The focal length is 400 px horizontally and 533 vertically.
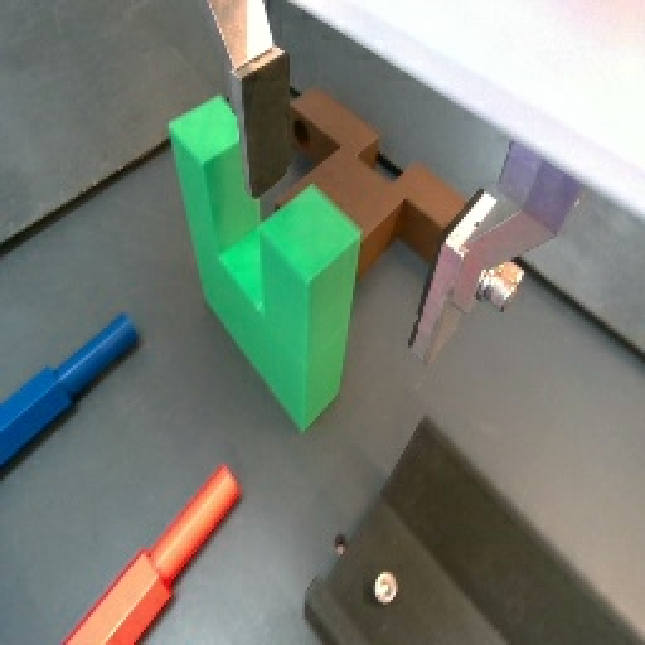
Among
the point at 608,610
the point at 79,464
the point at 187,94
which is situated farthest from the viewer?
the point at 187,94

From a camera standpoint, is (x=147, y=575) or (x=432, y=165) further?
(x=432, y=165)

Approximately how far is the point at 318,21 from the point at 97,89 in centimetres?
18.3

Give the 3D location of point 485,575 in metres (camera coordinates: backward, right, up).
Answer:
(-0.181, 0.079, -0.087)

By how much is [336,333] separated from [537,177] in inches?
4.59

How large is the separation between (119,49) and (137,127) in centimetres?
4.5

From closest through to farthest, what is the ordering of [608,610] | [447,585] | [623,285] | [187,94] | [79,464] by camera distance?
[608,610], [447,585], [79,464], [623,285], [187,94]

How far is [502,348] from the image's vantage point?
0.853 ft

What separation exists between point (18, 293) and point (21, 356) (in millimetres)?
41

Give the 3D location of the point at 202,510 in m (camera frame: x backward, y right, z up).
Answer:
(-0.189, -0.054, -0.067)

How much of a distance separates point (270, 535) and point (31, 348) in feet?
0.574

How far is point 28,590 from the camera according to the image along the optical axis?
0.186 metres

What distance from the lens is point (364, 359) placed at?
25.2cm

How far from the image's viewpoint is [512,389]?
0.808 ft

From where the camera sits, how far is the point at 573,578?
0.537 ft

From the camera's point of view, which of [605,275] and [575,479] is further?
[605,275]

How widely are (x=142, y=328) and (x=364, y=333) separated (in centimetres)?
14.4

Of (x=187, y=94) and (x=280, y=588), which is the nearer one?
(x=280, y=588)

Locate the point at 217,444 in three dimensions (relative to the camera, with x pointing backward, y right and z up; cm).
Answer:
(-22.2, -5.5, -5.0)

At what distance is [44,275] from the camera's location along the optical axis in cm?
27.1

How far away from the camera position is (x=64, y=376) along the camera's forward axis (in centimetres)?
21.9

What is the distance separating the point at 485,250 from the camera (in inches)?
4.02

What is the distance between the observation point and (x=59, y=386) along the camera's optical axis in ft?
0.700
